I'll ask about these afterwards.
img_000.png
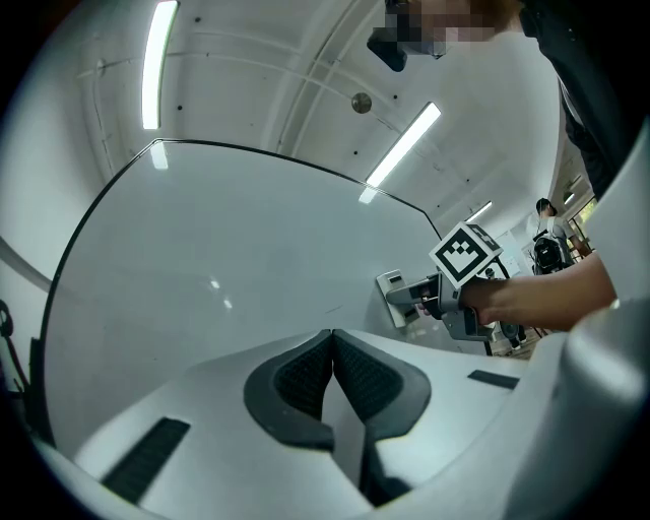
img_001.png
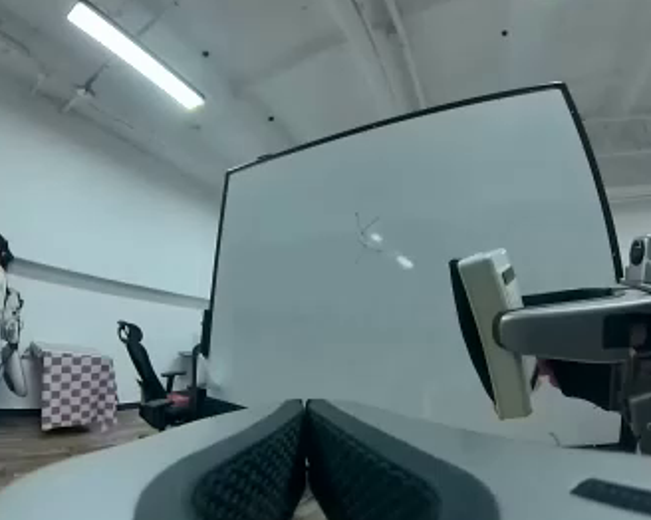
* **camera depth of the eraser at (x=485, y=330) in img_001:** 6.8 inches
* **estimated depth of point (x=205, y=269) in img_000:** 7.6 inches
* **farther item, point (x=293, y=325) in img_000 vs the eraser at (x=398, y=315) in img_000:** the eraser at (x=398, y=315) in img_000
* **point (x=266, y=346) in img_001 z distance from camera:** 36.2 inches
